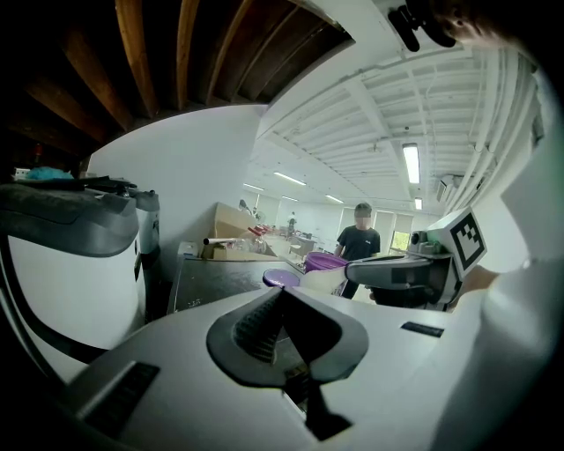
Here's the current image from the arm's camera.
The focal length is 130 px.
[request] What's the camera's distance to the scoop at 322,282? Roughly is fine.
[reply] 18 cm.
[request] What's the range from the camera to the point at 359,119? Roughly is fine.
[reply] 140 cm.
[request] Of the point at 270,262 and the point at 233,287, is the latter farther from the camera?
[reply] No.
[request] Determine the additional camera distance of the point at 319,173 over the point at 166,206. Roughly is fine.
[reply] 255 cm.
